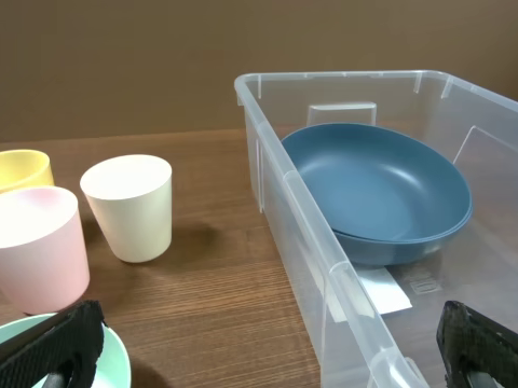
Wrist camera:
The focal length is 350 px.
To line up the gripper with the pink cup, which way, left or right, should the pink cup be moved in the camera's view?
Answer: right
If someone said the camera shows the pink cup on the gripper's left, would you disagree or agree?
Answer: agree
